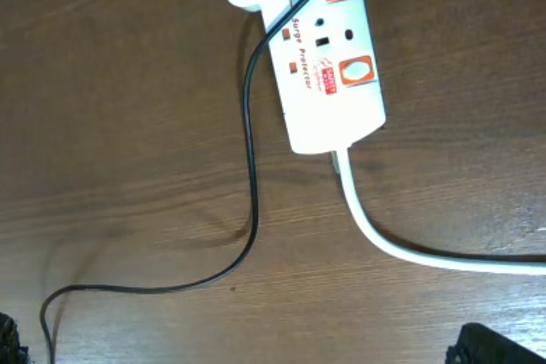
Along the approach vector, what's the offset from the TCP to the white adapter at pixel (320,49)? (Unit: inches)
The remaining forward travel before the fingers are even with the white adapter at pixel (320,49) is 9.2 inches.
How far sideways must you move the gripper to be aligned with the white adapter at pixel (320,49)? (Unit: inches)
Centering the tool tip on the white adapter at pixel (320,49) calls for a sideways translation of 2.0 inches right.
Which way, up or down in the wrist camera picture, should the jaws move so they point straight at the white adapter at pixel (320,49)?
From the wrist cam's viewpoint, getting the tool on the white adapter at pixel (320,49) means going up.
